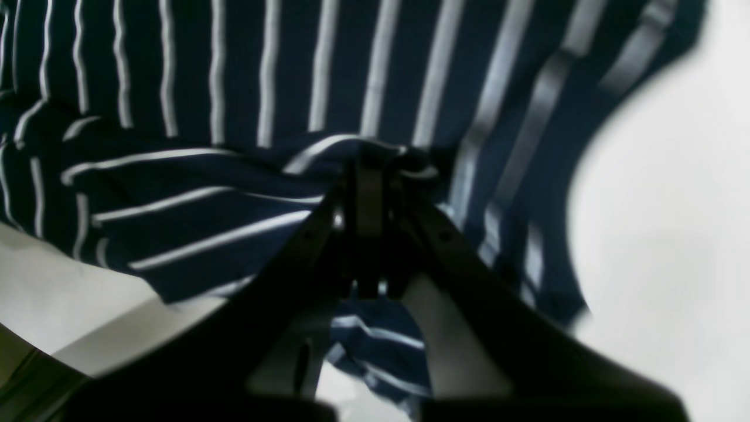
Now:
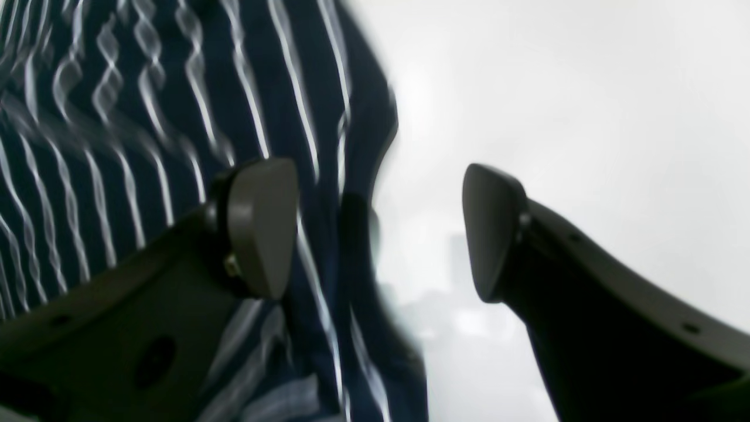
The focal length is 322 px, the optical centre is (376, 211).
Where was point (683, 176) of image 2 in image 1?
[729, 304]
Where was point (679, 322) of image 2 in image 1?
on the gripper
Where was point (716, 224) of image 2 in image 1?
[729, 345]
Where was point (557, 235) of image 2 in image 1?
on the gripper
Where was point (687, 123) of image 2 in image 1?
out of view
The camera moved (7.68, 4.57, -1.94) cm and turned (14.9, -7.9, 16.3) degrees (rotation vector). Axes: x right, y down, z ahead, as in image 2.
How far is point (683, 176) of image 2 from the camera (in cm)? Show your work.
Match in image 1: (729, 304)
Lens distortion: too large to triangulate
Depth by eye ≈ 14.7 cm
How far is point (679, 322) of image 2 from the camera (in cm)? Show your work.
Match in image 1: it moves with the camera, so can't triangulate
Depth by eye ≈ 4.9 cm
